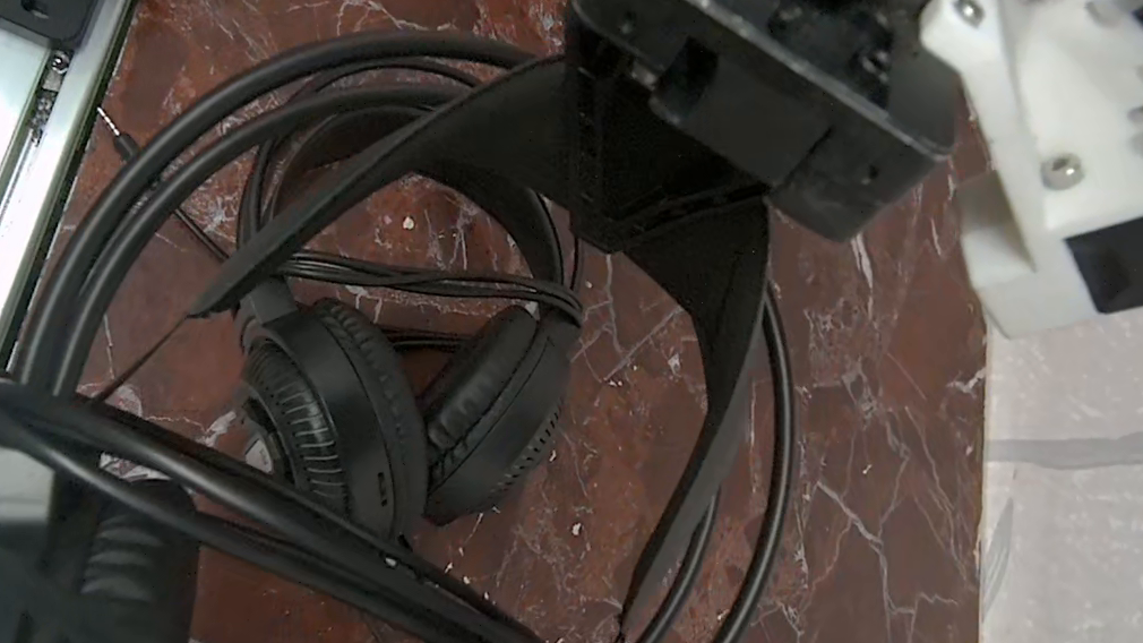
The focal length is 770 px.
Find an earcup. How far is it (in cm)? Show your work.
Pixel: (490, 405)
Endpoints: (463, 514), (516, 307)
Apparent span = √((516 − 463)² + (514 − 307)²) = 214 px
True span ≈ 9.0 cm
Distance = focal length × true span / apparent span = 770 × 9.0 / 214 = 32.4 cm
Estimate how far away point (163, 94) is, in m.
0.359
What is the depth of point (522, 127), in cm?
19.0
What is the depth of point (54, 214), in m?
0.335
